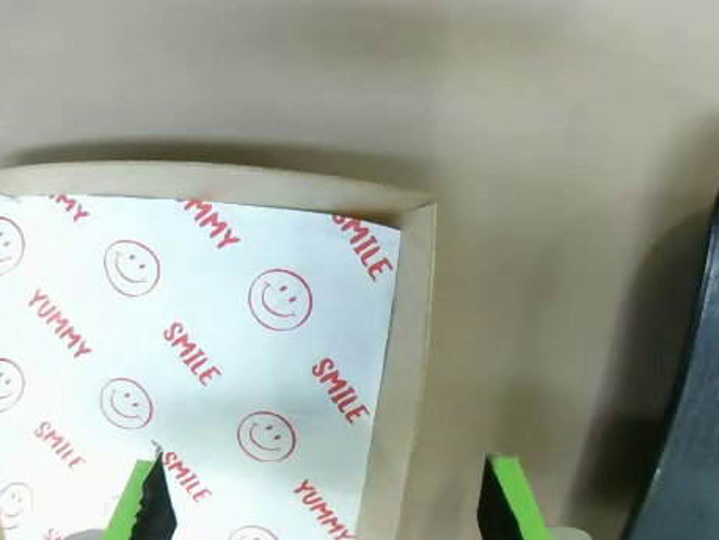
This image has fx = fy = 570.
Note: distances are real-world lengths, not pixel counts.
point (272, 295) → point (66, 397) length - 78 mm
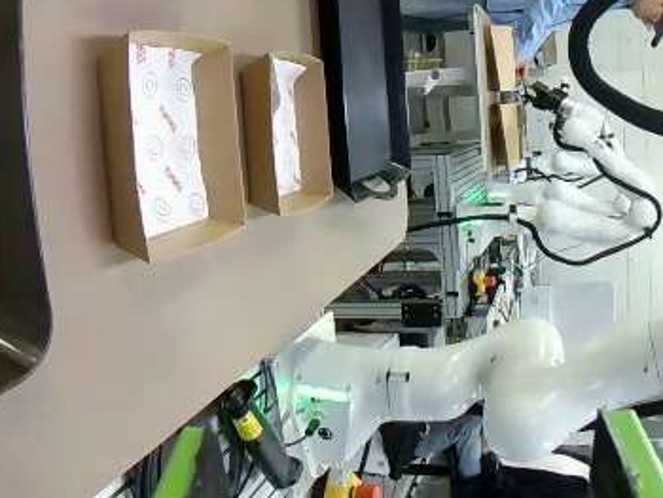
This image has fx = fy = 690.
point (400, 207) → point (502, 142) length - 1580 mm
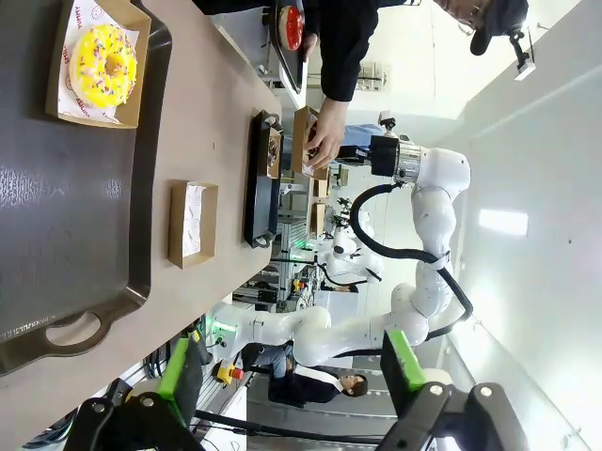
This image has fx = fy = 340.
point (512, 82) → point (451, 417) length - 3587 mm
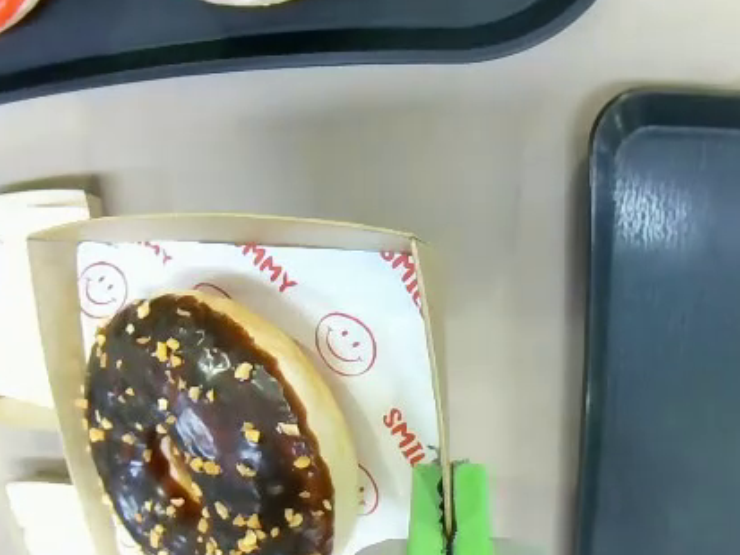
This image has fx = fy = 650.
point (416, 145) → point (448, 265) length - 66 mm
